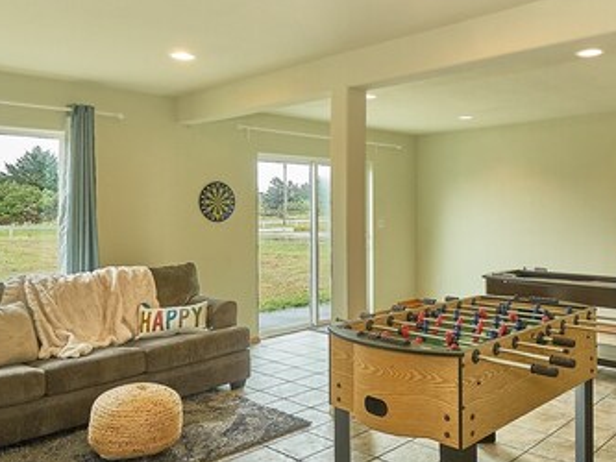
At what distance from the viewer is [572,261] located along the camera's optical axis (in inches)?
235

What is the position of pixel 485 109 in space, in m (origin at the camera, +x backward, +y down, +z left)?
(-5.60, -1.25, -1.83)

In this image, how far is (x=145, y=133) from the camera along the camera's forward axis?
5353 mm

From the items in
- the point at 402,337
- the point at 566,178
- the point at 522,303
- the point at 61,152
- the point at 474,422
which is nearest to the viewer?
the point at 474,422

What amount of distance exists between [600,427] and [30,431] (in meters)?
3.39

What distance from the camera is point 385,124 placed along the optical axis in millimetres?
6775

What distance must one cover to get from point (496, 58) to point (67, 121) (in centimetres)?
350

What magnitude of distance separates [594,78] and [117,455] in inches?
162

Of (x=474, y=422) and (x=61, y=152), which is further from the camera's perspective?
(x=61, y=152)

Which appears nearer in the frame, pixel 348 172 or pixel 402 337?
pixel 402 337

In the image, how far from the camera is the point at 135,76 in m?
4.70

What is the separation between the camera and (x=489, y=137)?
267 inches

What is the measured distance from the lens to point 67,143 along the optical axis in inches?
191

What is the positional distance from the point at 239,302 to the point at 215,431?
2.37 meters

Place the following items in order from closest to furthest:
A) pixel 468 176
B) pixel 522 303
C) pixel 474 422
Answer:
pixel 474 422 → pixel 522 303 → pixel 468 176

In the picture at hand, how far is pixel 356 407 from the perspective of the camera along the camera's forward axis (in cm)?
242

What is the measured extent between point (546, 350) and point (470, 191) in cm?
490

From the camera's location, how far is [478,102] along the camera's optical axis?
5.23 meters

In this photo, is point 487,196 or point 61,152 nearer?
point 61,152

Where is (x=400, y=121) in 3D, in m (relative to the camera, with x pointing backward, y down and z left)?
(-6.46, -1.28, -1.09)

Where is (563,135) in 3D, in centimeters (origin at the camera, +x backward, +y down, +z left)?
(-598, -107, -286)

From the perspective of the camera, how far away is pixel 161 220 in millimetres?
5484

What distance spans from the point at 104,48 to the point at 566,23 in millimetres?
2874
